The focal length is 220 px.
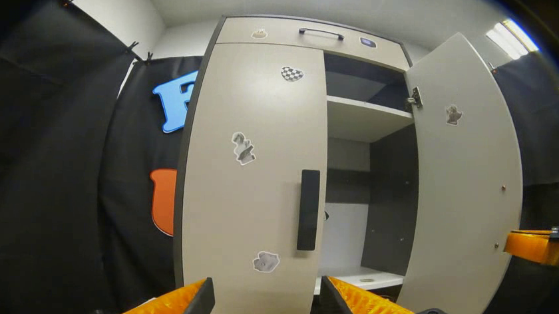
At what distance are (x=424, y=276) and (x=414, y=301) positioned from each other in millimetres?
78

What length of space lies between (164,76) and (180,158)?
0.767 meters

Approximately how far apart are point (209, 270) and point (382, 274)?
0.461 m

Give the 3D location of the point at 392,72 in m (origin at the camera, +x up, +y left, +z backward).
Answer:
(0.268, -0.299, -0.472)

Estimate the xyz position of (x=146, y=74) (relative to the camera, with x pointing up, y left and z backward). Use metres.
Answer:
(0.500, 0.649, -0.841)

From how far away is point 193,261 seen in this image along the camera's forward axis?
0.991 ft

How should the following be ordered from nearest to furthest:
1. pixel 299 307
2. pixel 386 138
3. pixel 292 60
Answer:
1. pixel 299 307
2. pixel 292 60
3. pixel 386 138

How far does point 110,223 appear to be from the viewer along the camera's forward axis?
0.647m

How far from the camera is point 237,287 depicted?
29.9 centimetres

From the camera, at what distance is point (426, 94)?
1.276ft

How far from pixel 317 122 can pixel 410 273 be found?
0.437 meters

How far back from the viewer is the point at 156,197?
2.307ft

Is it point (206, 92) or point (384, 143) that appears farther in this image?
point (384, 143)

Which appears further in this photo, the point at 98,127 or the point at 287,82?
the point at 98,127

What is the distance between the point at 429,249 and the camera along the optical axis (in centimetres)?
32.6

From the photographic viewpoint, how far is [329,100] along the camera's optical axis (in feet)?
1.329

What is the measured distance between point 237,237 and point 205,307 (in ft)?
0.742

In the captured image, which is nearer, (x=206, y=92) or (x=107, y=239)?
(x=206, y=92)

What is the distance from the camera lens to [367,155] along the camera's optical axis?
2.233 feet

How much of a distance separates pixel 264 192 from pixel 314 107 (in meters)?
0.198

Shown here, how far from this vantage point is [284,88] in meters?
0.389

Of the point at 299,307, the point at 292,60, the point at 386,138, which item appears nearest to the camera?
the point at 299,307

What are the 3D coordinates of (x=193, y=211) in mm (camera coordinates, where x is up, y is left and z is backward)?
(-100, 144, -322)
